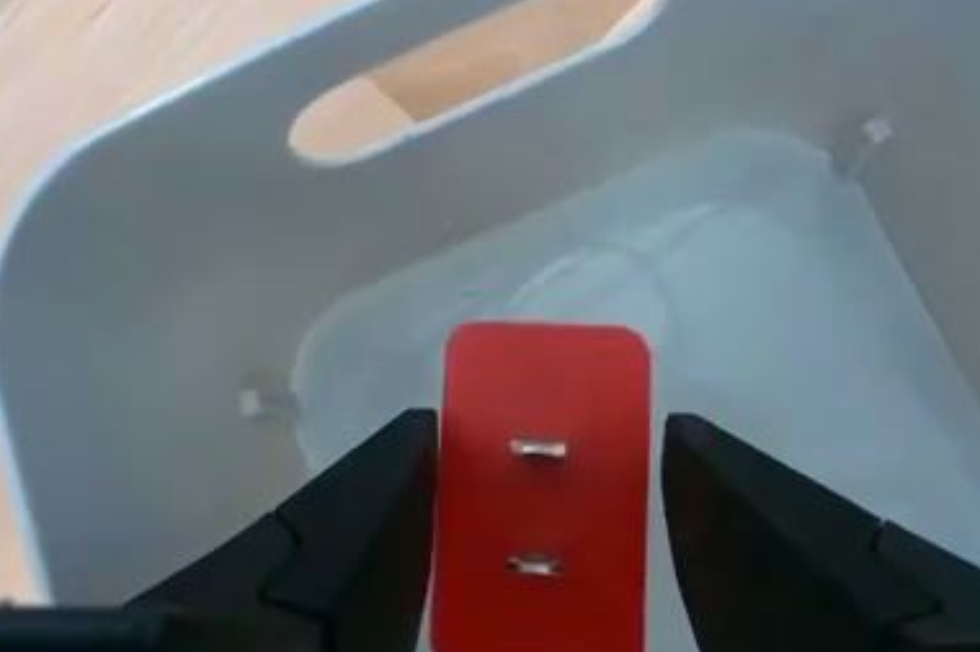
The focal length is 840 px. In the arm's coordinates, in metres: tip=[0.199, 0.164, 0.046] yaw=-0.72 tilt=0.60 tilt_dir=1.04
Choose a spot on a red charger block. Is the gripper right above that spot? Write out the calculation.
Red charger block: at (545, 413)
Going straight down, the gripper lands at: (546, 448)
Gap right in the image ≈ 0.000 m
Gap up in the image ≈ 0.004 m
Image right, in the arm's axes = (cos(yaw), sin(yaw)) = (cos(-0.72), sin(-0.72)) = (0.752, -0.659)
Image up, in the arm's axes = (-sin(yaw), cos(yaw)) = (0.659, 0.752)
Move = gap right × image right + gap up × image up = 0.000 × (0.752, -0.659) + 0.004 × (0.659, 0.752) = (0.003, 0.003) m
New position = tip + move = (0.199, 0.164) + (0.003, 0.003) = (0.202, 0.167) m
Distance to move = √(0.003² + 0.003²) = 0.004 m
Lined up (within 0.02 m)? 0.004 < 0.02, so yes
